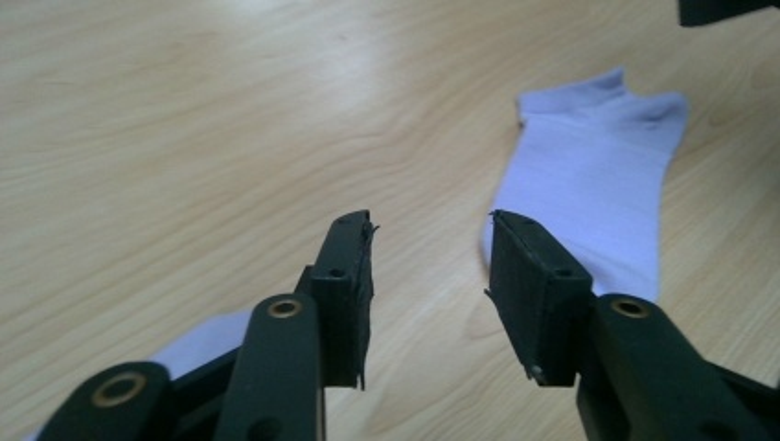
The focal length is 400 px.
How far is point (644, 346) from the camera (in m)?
0.059
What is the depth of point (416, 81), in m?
0.261
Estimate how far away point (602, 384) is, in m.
0.068
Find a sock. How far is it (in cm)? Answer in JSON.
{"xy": [602, 133], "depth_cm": 23.7}
